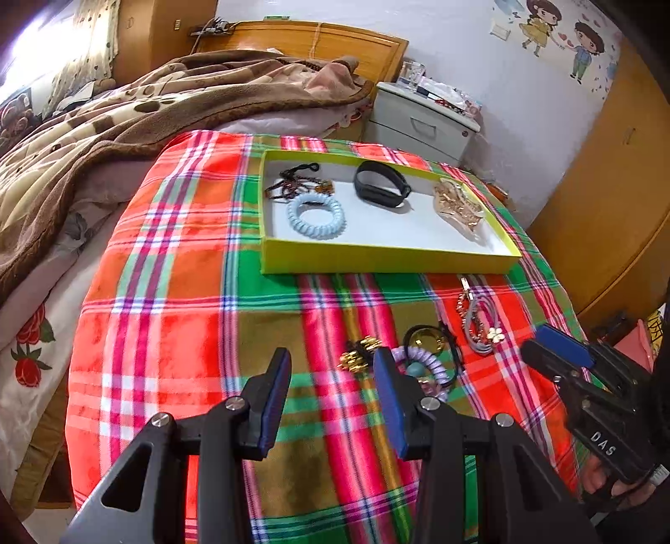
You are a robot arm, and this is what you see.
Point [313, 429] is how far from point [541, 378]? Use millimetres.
about 229 mm
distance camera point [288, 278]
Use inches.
about 7.4 in
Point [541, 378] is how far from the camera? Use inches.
about 7.2 in
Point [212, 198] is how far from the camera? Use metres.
about 0.222 m
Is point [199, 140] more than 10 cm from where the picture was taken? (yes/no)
yes
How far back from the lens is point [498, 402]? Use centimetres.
about 15.8 cm
